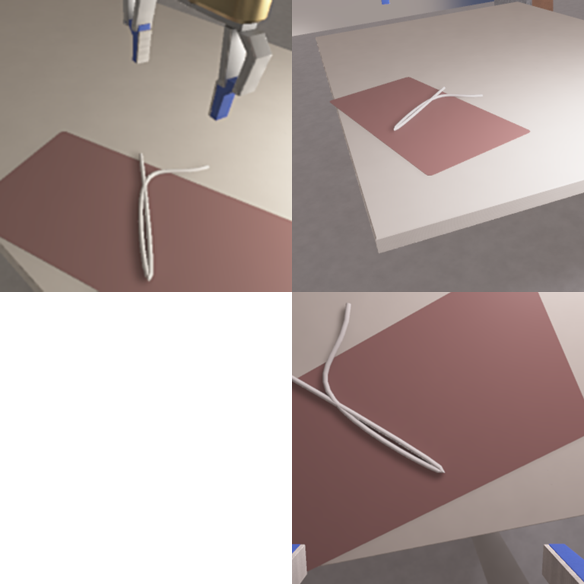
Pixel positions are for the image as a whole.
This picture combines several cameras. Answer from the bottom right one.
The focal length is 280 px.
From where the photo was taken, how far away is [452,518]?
1.314ft

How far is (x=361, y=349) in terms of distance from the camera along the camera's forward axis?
36.7 centimetres

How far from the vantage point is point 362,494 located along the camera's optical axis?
0.39 meters

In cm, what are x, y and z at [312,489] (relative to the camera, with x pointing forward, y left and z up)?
(38.5, 17.9, -7.3)

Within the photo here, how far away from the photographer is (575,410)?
39.0 cm

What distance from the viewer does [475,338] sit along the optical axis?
37.3 cm

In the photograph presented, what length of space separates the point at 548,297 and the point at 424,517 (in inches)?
13.11

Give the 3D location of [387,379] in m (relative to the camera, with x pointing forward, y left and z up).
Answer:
(0.373, 0.067, 0.078)

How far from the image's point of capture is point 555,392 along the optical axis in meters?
0.39

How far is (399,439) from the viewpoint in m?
0.38

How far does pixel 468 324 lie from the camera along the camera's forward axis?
371 mm

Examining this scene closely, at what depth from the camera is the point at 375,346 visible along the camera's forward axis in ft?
1.21

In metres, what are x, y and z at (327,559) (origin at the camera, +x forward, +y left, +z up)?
(0.398, 0.164, -0.179)
